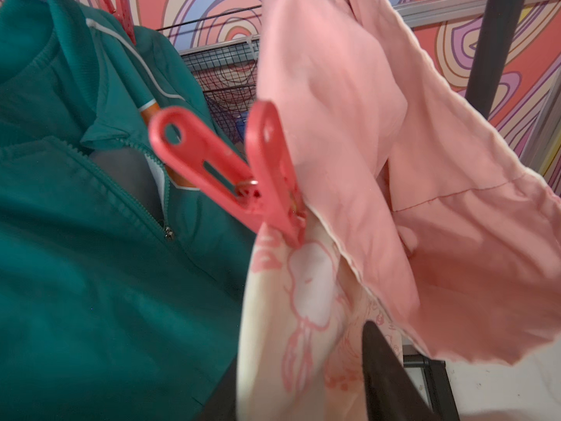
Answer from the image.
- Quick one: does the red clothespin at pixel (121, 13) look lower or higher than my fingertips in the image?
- In the image, the red clothespin at pixel (121, 13) appears higher than the fingertips.
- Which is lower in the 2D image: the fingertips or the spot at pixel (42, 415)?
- The spot at pixel (42, 415) is lower in the 2D image.
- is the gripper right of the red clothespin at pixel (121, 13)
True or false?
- True.
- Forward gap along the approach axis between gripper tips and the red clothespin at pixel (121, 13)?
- 0.240m along the approach axis.
